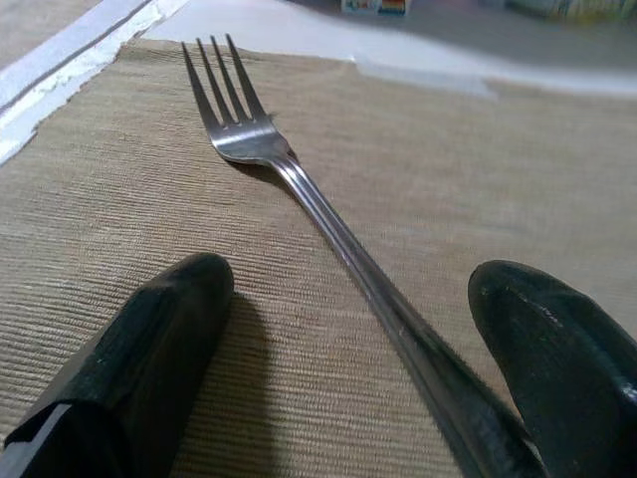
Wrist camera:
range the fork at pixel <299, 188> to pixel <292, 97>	2.8 inches
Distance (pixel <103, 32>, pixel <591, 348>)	11.1 inches
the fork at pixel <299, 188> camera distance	5.5 inches
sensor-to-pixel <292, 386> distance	3.6 inches
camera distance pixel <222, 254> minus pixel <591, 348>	2.3 inches
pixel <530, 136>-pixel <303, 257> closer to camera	Pixel <303, 257>
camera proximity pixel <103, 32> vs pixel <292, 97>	Pixel <292, 97>
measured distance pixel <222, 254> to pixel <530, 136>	5.7 inches
